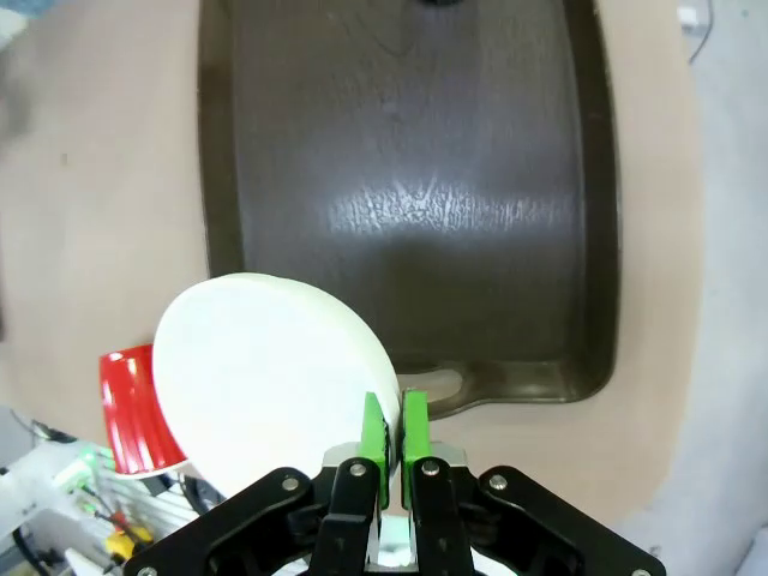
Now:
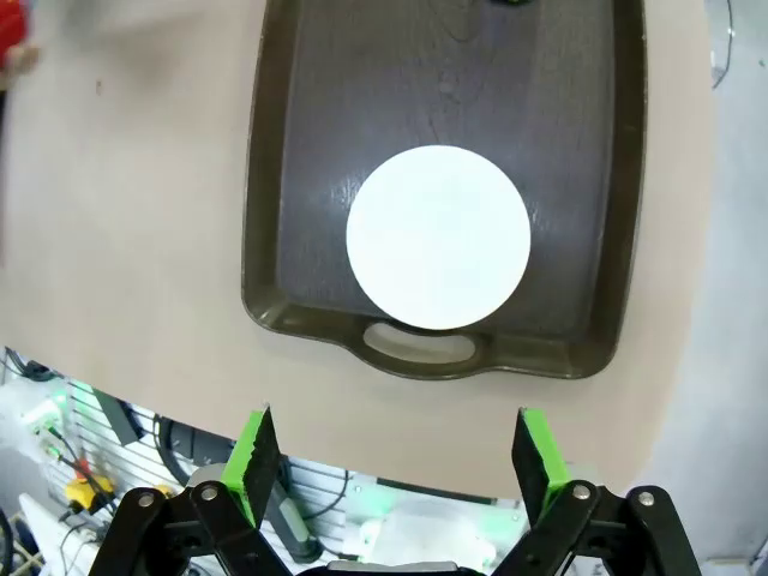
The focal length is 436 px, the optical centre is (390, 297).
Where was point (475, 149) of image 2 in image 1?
[431, 166]
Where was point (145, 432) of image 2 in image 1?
[172, 481]
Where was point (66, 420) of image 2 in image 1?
[97, 477]
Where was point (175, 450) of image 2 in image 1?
[203, 497]
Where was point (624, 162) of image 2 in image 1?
[596, 155]
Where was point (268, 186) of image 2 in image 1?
[230, 240]
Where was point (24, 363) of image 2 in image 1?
[49, 428]
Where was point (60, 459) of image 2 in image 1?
[96, 514]
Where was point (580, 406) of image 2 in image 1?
[586, 423]
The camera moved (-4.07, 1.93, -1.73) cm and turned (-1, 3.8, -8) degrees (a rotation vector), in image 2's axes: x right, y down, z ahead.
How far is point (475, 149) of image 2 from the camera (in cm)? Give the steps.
Same point in image 1: (431, 166)
Lens distortion: too large to triangulate
Estimated depth ~ 29.5 cm
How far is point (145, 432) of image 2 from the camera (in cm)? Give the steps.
Same point in image 1: (172, 481)
Lens distortion: too large to triangulate
Estimated depth ~ 63.7 cm
